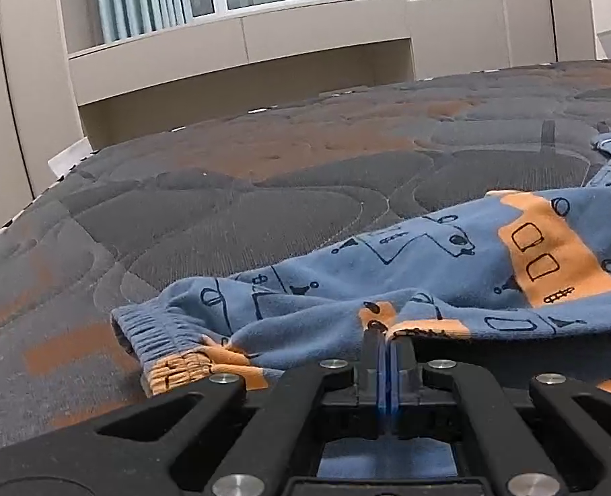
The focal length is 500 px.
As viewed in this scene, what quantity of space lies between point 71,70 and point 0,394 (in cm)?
173.3

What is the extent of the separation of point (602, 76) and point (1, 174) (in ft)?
6.71

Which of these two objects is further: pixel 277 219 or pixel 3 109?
pixel 3 109

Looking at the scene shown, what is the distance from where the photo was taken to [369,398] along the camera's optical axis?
10.1 cm

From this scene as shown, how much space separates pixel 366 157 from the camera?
0.60 m

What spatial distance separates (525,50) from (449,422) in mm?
2270

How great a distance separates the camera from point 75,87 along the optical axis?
65.82 inches

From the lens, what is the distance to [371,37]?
182.3 centimetres

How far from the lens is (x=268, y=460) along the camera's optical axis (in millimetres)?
70

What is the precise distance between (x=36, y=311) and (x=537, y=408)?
0.37m

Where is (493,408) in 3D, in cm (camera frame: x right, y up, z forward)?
(3.3, -2.9, 8.2)

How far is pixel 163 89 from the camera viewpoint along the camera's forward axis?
1970 millimetres

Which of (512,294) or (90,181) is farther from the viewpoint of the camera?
(90,181)

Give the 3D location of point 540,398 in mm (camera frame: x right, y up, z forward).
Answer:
(43, -29, 84)

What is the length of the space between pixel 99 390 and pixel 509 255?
0.662 feet

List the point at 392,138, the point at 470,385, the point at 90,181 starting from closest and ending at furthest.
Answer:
the point at 470,385 → the point at 392,138 → the point at 90,181

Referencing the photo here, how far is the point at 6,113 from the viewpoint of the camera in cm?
162.9

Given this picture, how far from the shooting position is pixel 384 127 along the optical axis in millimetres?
779

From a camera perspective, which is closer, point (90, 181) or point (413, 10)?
point (90, 181)

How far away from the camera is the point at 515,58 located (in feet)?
6.42

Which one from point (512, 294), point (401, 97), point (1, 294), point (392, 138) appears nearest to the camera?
point (512, 294)

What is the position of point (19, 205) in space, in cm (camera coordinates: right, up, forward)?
(-113.8, 14.8, 174.9)

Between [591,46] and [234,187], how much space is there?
2195 mm
